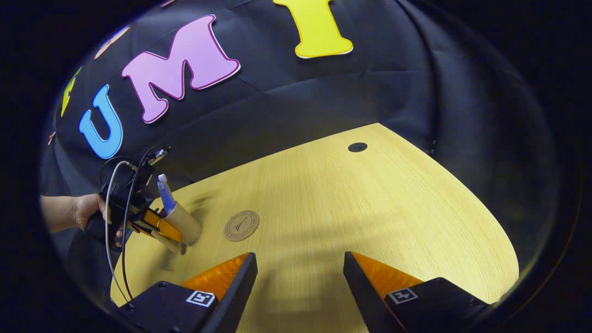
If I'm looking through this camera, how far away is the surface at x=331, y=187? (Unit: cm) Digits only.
36
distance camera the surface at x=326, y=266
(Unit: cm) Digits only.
20
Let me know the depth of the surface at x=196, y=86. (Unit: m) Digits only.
0.40
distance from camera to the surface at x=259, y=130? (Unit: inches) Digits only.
22
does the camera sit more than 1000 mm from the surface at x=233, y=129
no
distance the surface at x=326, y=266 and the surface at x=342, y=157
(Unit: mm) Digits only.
323
